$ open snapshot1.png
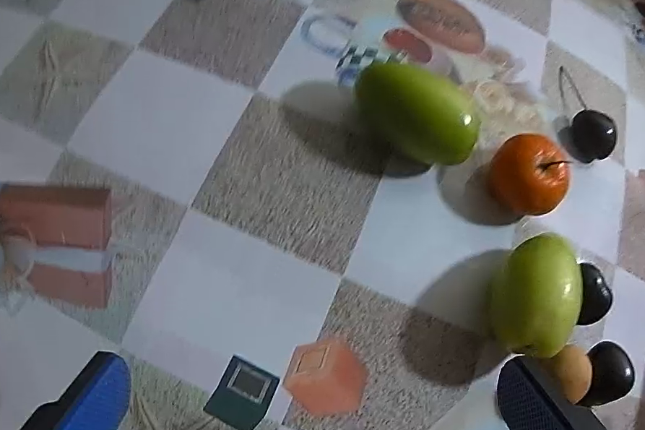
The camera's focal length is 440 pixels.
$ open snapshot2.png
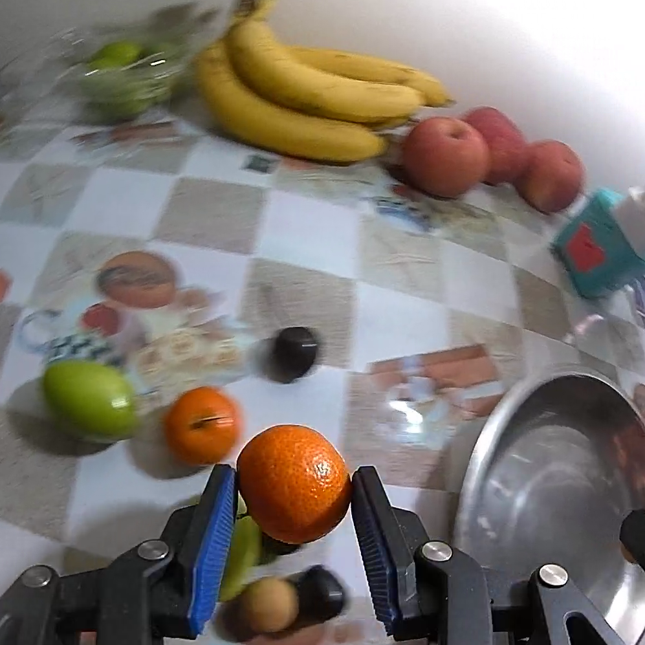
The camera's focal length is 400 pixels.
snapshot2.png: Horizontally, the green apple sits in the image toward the left.
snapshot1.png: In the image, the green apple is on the right.
